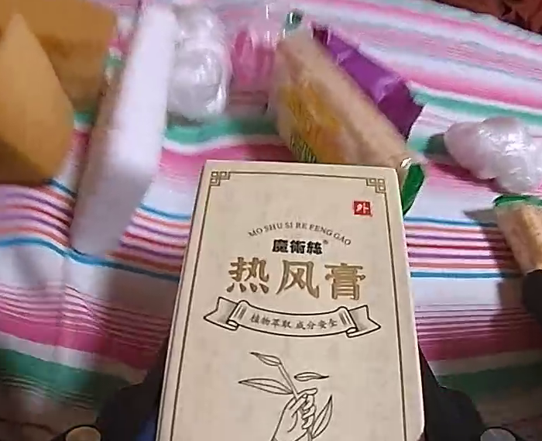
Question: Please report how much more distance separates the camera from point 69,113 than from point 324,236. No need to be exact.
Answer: Roughly 7 cm farther from the camera.

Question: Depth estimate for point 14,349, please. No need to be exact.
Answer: It's 15 cm away.

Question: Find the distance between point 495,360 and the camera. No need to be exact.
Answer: It's about 18 cm away.

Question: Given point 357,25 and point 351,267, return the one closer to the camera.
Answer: Point 351,267, it seems.

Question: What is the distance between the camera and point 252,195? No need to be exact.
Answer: 12 cm or so.

